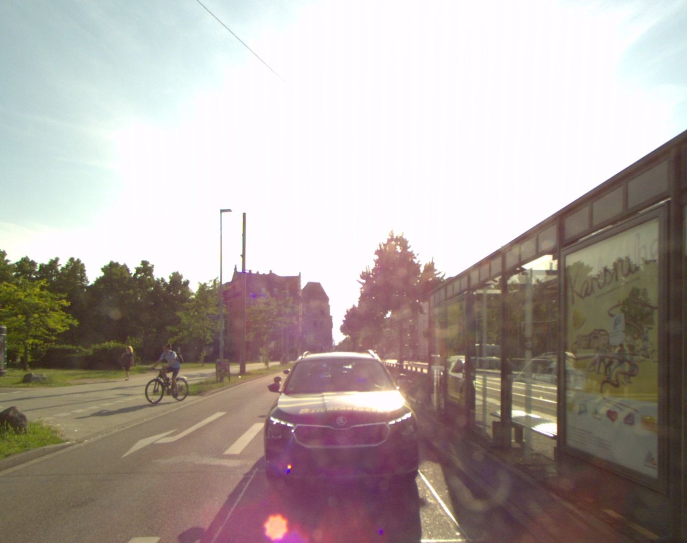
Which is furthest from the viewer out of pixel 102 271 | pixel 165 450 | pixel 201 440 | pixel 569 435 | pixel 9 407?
pixel 102 271

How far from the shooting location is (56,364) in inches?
1384

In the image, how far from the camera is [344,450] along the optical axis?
13.3 ft

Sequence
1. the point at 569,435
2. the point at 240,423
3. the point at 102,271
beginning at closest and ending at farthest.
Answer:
1. the point at 569,435
2. the point at 240,423
3. the point at 102,271

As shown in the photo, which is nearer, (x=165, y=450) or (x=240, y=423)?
(x=165, y=450)

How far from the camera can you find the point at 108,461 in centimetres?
646

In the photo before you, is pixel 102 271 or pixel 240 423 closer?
pixel 240 423

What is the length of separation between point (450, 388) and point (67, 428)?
26.9ft

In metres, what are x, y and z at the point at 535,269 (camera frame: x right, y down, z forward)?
(1.94, 0.02, 4.56)

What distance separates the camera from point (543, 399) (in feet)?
51.3

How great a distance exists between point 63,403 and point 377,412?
1209 cm

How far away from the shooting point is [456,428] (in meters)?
7.05

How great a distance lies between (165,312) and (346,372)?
55.8 metres

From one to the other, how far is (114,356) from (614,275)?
36.3 m

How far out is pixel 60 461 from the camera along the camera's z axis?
6.54 m

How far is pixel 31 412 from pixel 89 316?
1617 inches

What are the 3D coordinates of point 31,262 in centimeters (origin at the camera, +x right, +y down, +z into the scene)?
(-3144, -73, 4421)

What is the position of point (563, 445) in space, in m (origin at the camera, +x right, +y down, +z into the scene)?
(1.96, 1.54, 3.72)

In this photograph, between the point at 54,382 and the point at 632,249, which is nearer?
the point at 632,249

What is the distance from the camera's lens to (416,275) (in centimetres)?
1692

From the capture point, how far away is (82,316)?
4737 cm

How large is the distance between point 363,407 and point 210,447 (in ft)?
12.7

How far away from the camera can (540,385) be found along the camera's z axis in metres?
21.9
